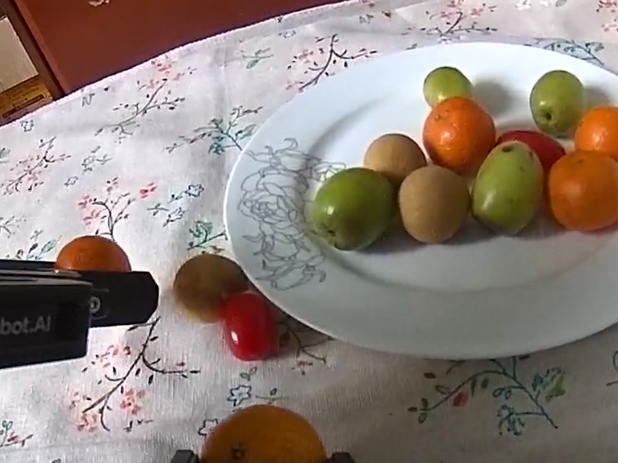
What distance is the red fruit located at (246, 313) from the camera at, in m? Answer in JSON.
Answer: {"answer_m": 0.219}
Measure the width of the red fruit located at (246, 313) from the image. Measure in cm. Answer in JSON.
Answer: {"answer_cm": 1.9}
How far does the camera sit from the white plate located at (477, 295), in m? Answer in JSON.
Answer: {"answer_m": 0.203}
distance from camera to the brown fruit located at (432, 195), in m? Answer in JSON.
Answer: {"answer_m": 0.214}
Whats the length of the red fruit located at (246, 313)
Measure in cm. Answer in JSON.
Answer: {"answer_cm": 2.7}
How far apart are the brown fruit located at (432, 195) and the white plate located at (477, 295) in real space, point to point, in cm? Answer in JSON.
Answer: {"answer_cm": 4.1}
